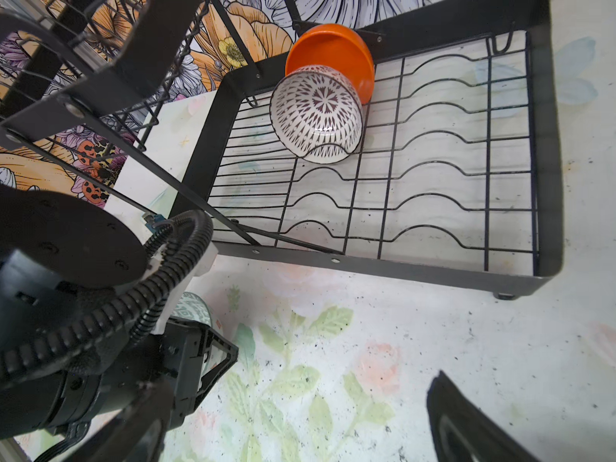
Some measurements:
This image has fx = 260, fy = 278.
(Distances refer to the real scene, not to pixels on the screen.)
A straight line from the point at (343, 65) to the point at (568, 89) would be 0.231 meters long.
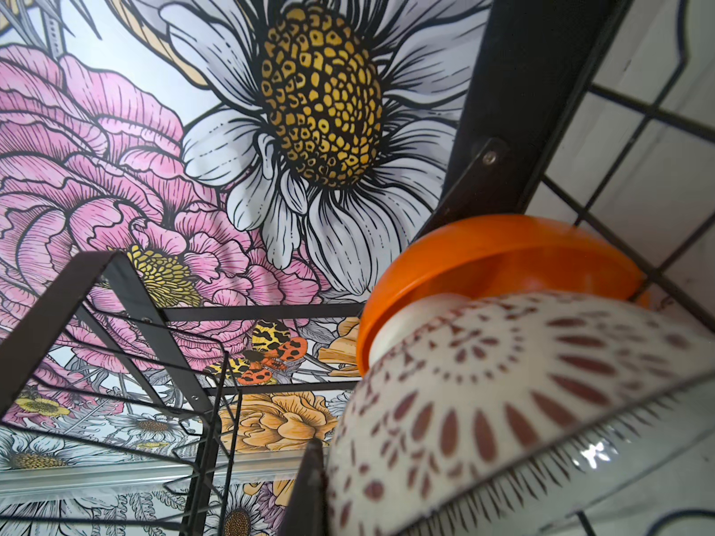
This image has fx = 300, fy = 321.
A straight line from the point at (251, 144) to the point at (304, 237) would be 0.085 meters long.
